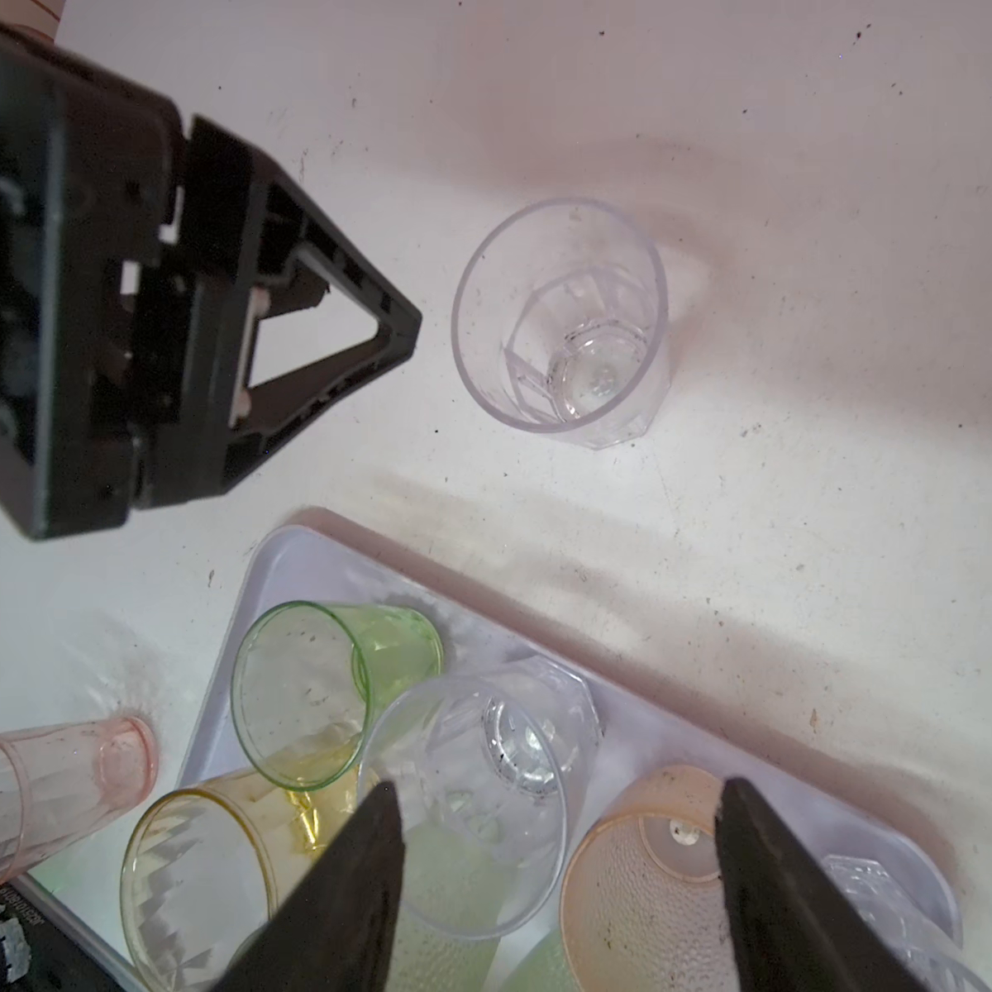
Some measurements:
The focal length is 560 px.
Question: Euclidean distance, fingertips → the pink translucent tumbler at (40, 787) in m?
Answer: 0.377

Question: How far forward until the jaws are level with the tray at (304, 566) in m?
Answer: 0.223

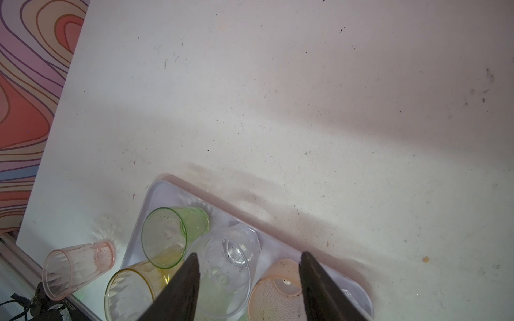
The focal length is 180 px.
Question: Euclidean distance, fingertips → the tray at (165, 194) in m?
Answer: 0.288

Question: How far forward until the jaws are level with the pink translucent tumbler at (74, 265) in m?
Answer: 0.132

